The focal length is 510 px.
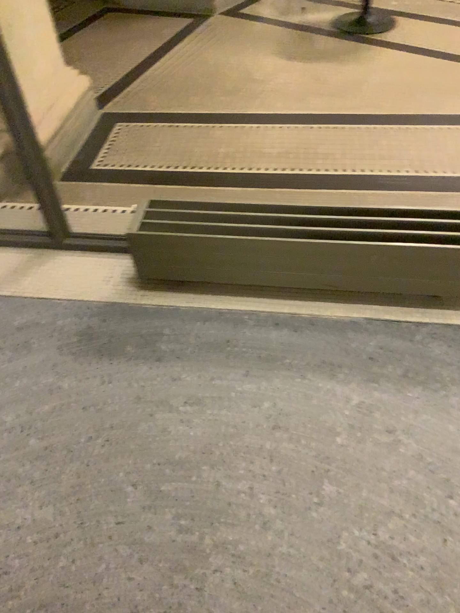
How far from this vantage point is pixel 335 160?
2.46 m

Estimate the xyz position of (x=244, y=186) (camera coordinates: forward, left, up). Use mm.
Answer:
(2293, -70, 513)

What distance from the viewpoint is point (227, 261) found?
170cm

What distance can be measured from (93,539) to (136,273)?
2.90 ft

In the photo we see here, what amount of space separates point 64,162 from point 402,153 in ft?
5.54

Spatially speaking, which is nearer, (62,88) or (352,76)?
(62,88)

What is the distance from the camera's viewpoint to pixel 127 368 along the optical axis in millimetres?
1641

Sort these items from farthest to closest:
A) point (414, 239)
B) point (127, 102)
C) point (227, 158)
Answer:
1. point (127, 102)
2. point (227, 158)
3. point (414, 239)

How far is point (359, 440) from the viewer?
1.42 m

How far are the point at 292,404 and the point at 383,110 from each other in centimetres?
197

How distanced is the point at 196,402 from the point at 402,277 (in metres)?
0.78

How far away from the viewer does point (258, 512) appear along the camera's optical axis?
4.27 feet

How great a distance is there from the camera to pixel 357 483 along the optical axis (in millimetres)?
1337

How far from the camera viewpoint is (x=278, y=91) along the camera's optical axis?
3025 millimetres

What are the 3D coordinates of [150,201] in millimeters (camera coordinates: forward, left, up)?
(1804, 278, 352)

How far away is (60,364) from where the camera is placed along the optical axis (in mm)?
1672

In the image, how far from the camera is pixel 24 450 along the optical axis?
146 cm

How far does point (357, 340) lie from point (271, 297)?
13.7 inches

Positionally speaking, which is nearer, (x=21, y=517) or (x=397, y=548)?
(x=397, y=548)

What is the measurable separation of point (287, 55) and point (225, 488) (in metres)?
2.98

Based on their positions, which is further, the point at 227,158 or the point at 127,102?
the point at 127,102

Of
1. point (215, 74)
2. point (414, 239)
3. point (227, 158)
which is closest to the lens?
point (414, 239)

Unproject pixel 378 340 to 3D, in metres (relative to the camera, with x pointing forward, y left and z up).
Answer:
(1.66, -0.49, -0.13)
